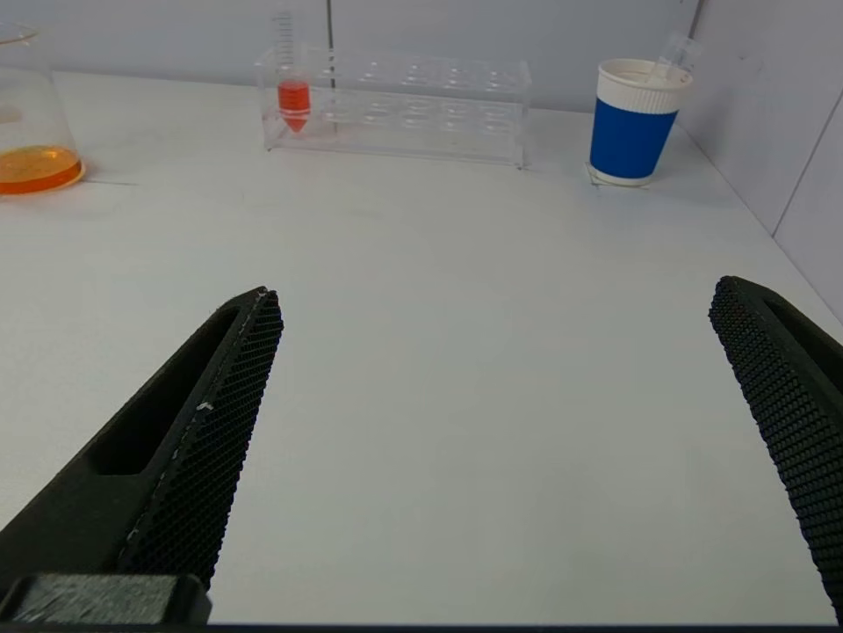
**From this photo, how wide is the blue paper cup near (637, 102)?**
6 cm.

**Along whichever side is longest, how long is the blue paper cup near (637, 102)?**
11 cm.

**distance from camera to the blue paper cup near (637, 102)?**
46 cm.

